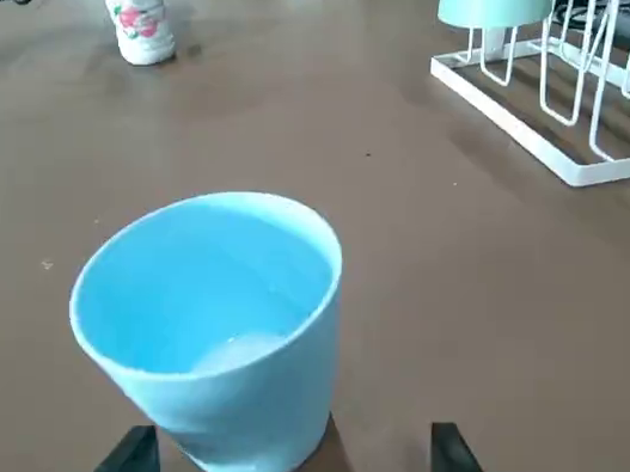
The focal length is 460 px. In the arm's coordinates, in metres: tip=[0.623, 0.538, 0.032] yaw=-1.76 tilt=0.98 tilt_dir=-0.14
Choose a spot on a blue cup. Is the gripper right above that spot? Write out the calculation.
Blue cup: at (205, 307)
Spot straight below the gripper: (300, 432)
Offset right in the image: about -0.035 m
Offset up in the image: about 0.041 m
Image right, in the arm's axes = (cos(yaw), sin(yaw)) = (cos(-1.76), sin(-1.76)) = (-0.188, -0.982)
Image up, in the arm's axes = (-sin(yaw), cos(yaw)) = (0.982, -0.188)
Move = offset right * image right + offset up * image up = -0.035 * (-0.188, -0.982) + 0.041 * (0.982, -0.188) = (0.047, 0.027) m
Goal = tip + move = (0.623, 0.538) + (0.047, 0.027) = (0.670, 0.565) m
Distance to move = sqrt(0.047^2 + 0.027^2) = 0.054 m
Lined up (within 0.02 m)? 0.054 >= 0.02, so no
